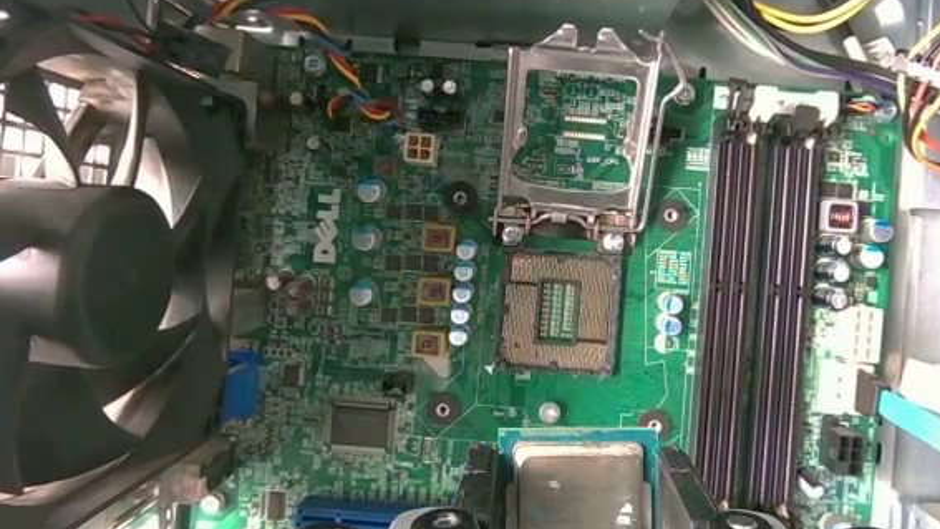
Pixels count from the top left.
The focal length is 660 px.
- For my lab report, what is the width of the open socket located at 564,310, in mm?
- My estimate is 40mm.
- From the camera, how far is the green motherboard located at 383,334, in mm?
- Close to 231mm.
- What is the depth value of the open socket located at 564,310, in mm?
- The open socket located at 564,310 sits about 229mm away.
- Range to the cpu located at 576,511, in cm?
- Looks like 15cm.
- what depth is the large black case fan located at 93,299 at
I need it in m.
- Approximately 0.12m.
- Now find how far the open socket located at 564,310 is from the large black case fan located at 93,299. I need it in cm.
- roughly 14cm
